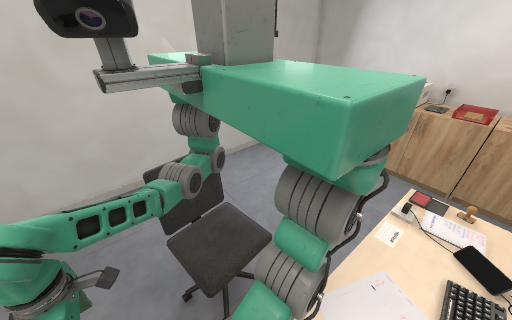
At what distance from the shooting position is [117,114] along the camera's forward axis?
1.897 m

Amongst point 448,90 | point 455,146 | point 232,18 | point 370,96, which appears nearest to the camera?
point 370,96

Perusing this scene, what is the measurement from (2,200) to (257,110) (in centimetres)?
250.0

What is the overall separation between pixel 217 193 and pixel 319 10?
3026mm

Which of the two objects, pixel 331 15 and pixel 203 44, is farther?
pixel 331 15

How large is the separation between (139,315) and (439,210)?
1.774 meters

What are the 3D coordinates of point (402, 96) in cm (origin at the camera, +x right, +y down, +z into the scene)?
(15.9, -6.9, 22.3)

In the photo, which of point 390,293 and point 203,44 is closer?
point 203,44

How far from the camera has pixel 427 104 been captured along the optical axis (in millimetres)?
2230

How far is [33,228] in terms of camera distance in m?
0.260

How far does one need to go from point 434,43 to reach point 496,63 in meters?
0.542

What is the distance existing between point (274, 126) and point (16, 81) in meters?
2.147

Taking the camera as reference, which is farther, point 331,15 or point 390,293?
point 331,15

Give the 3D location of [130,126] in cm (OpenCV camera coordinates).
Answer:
(-122.8, -32.8, 200.5)

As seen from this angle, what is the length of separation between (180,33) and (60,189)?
1812 mm

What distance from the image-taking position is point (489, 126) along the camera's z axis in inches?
67.08

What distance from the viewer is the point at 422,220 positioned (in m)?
0.936

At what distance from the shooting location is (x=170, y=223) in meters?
1.161

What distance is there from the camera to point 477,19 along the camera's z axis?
6.110 feet

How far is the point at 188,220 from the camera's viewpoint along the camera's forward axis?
1.249 metres

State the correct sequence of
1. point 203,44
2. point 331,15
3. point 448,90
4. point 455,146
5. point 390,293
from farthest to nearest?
point 331,15
point 448,90
point 455,146
point 390,293
point 203,44

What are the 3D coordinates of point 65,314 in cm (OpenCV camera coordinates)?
(-27.1, 21.9, 29.1)

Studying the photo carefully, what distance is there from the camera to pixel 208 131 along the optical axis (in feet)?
2.033
